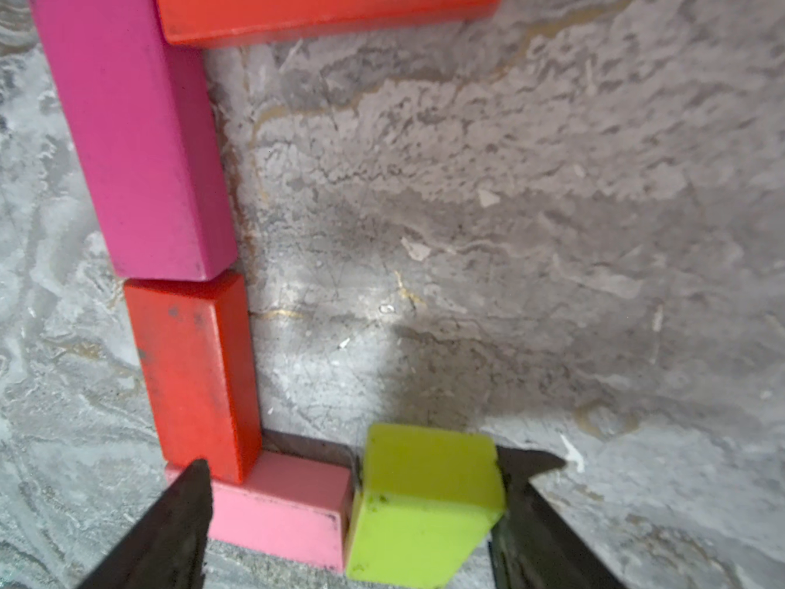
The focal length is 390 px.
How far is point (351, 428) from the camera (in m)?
0.121
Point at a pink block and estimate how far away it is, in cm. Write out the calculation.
Location: (130, 83)
Edges: (76, 147), (209, 104)
Span in pixels = √((209 - 76)² + (147 - 104)²) = 140 px
True span ≈ 3.0 cm
Distance = focal length · true span / span in pixels = 390 · 3.0 / 140 = 8.4 cm
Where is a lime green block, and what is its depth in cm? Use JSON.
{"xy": [430, 503], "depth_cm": 8.2}
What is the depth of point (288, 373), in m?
0.118
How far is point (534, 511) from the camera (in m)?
0.073
